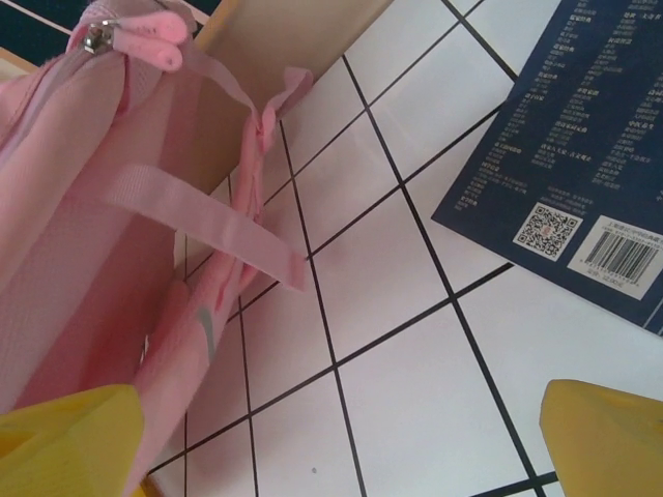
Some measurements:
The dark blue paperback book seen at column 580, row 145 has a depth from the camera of 21.2 cm.
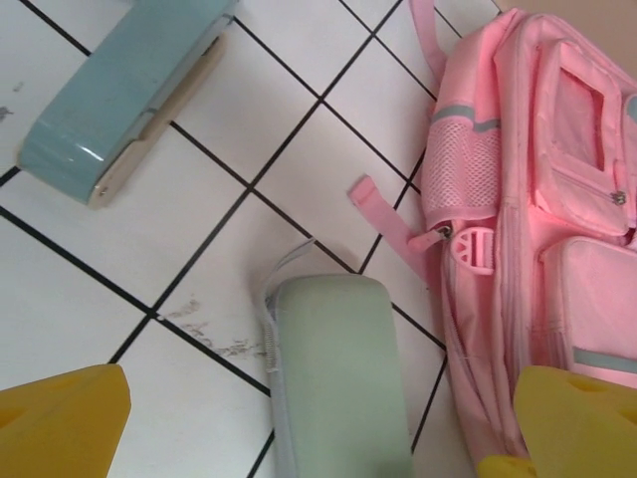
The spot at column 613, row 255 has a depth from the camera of 30.7 cm.
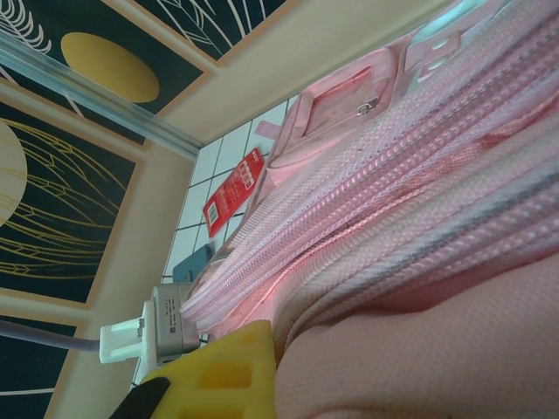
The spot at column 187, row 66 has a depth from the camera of 60.3 cm.
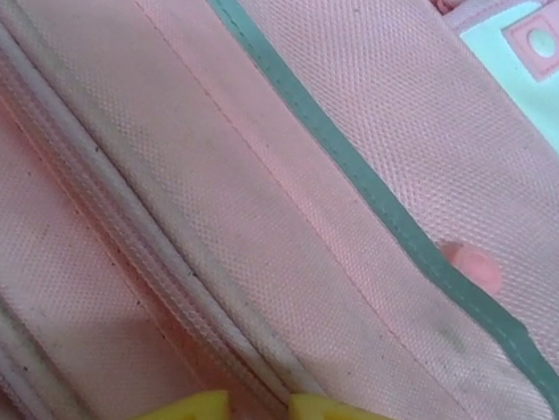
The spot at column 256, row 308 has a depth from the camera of 10.0 cm.
